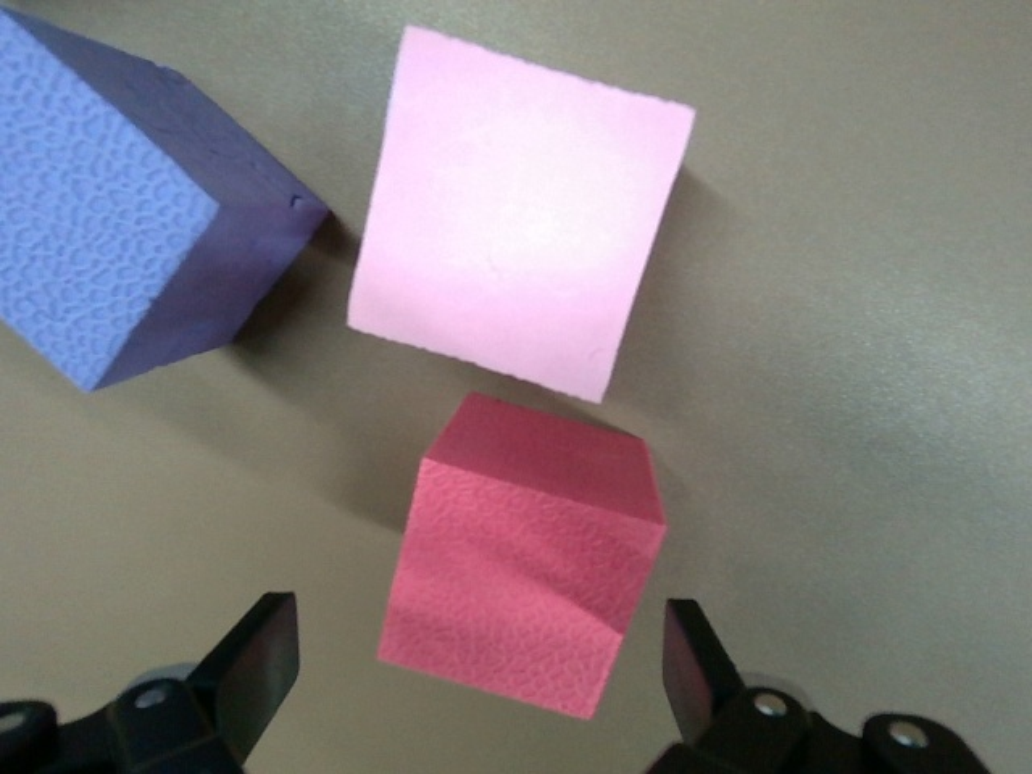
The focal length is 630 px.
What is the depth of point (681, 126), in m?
0.121
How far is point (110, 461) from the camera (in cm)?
22.2
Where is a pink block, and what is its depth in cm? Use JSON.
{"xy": [524, 178], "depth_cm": 12.7}
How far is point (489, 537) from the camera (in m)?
0.150
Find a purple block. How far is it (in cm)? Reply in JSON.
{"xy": [152, 221], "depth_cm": 13.5}
